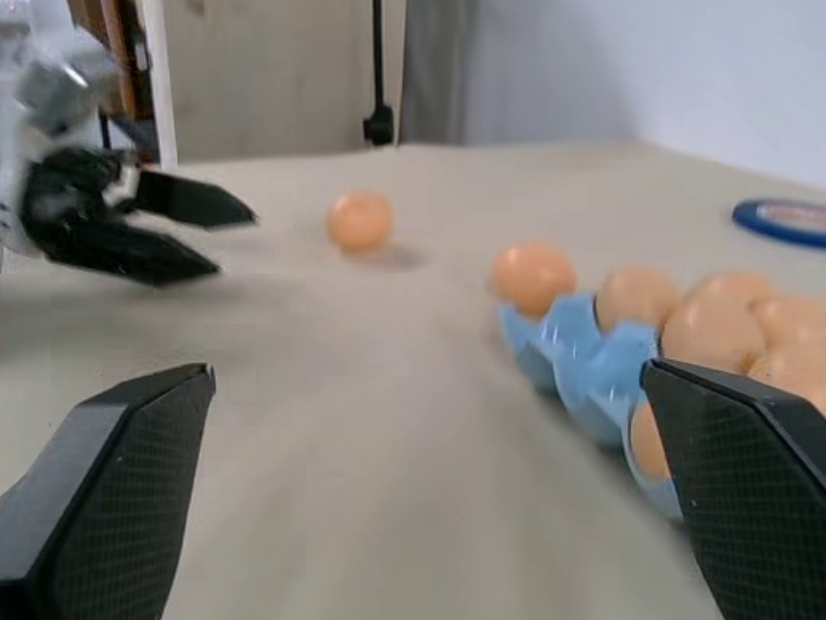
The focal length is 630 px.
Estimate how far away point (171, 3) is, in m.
0.903
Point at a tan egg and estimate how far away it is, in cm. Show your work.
Pixel: (638, 293)
Endpoints: (596, 301), (679, 293)
Apparent span = √((679 - 596)² + (301 - 293)²) = 83 px
True span ≈ 3.7 cm
Depth = focal length · true span / apparent span = 630 · 3.7 / 83 = 28.1 cm
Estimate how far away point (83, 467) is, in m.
0.065
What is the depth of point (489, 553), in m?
0.202
